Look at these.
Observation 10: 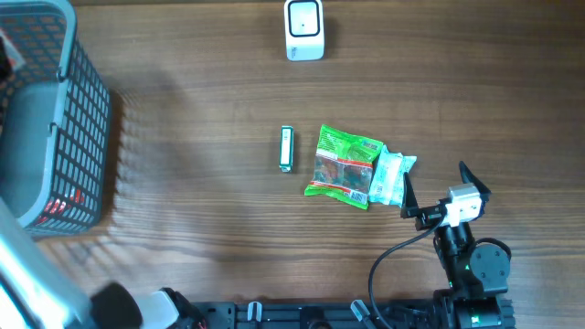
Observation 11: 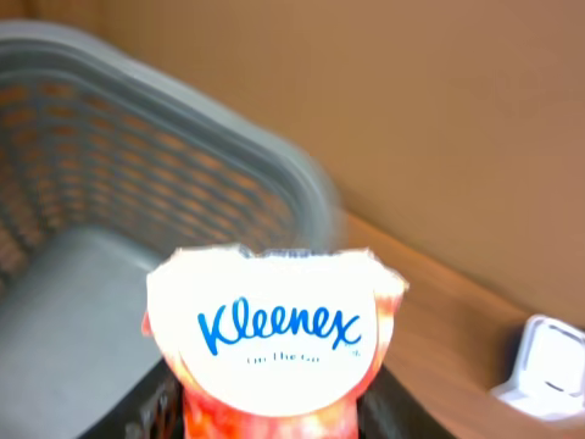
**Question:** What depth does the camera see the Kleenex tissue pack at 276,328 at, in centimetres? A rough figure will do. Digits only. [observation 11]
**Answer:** 7

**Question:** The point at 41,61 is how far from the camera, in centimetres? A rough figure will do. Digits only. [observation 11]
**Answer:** 27

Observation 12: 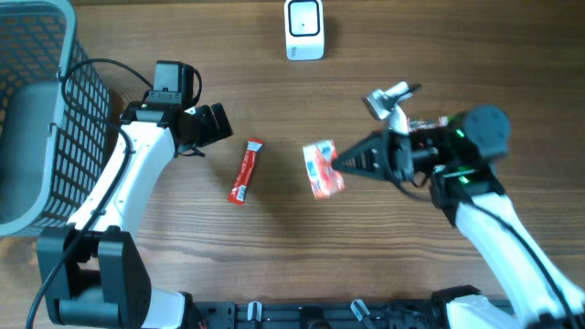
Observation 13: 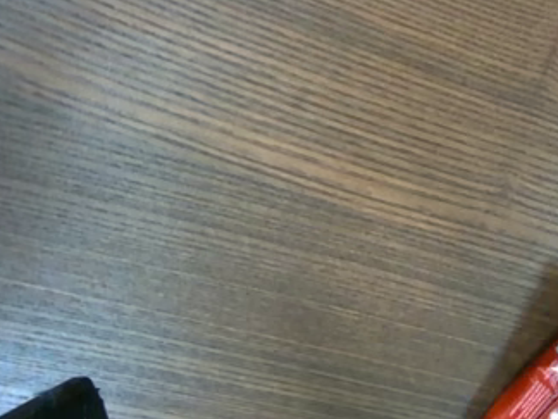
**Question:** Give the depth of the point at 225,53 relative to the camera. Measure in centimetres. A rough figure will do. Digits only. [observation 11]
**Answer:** 53

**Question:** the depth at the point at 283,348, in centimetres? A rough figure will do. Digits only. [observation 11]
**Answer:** 6

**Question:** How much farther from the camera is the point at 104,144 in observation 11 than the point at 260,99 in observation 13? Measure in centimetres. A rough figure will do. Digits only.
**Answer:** 16

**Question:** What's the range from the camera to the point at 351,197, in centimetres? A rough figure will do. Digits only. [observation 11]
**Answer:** 65

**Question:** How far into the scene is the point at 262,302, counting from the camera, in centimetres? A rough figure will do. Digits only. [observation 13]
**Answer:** 19

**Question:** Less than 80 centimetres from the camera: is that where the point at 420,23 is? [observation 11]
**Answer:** yes

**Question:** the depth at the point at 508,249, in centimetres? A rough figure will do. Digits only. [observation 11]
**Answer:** 60

